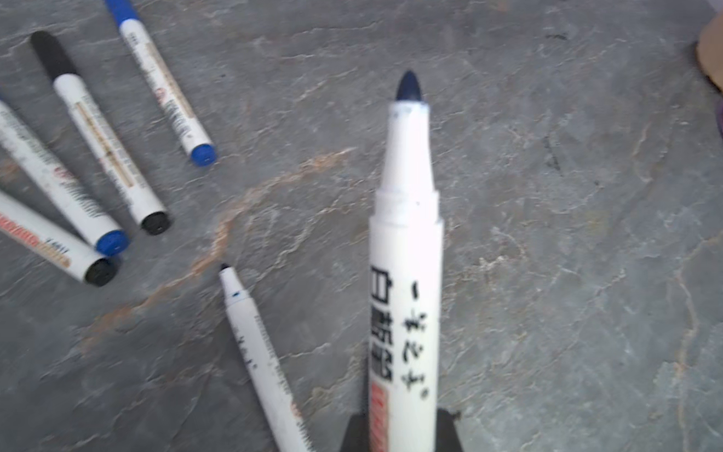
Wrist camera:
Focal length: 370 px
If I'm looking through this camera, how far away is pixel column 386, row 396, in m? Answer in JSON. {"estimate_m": 0.069}
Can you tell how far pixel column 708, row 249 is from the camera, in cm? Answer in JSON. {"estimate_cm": 27.1}
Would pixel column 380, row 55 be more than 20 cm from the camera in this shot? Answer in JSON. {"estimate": true}
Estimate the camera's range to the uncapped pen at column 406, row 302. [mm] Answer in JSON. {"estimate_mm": 65}
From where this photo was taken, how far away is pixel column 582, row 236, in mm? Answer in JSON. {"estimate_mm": 256}
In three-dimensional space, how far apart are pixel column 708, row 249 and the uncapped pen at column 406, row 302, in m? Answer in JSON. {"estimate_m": 0.339}
